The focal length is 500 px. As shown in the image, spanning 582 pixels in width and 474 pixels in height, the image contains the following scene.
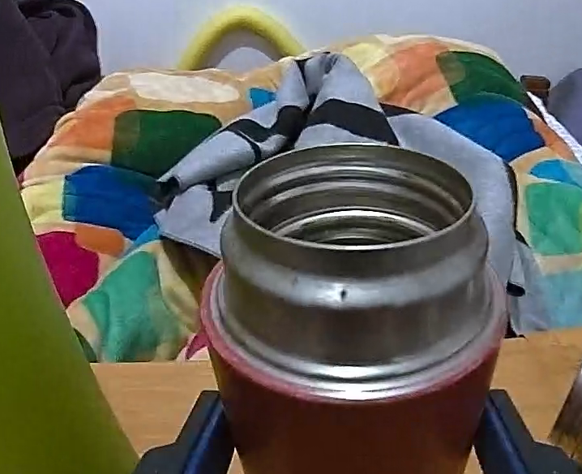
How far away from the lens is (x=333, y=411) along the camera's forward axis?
0.075 metres

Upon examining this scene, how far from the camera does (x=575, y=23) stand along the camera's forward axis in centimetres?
146.7

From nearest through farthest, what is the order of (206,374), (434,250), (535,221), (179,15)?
(434,250), (206,374), (535,221), (179,15)

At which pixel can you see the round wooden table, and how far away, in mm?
[130, 400], 212 mm

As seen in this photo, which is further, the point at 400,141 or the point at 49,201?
the point at 49,201

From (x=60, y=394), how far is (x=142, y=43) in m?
1.633

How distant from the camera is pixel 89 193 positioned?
0.572m

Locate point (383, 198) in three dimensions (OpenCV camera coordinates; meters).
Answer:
(0.019, -0.008, 0.102)

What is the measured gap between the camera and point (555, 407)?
0.606 feet

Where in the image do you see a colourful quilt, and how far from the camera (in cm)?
(487, 131), 62.9 cm

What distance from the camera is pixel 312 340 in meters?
0.076

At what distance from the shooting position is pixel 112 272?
425 mm

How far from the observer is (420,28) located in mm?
1516

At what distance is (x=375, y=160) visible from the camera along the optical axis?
0.330 feet

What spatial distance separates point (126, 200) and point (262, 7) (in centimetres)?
112.8

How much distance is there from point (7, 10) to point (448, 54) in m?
0.754

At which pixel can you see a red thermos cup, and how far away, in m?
(357, 441), 0.079 m

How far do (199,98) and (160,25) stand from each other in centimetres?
93.3

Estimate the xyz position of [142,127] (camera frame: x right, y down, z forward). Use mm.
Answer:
(-209, -154, 664)

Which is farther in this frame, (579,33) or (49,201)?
(579,33)
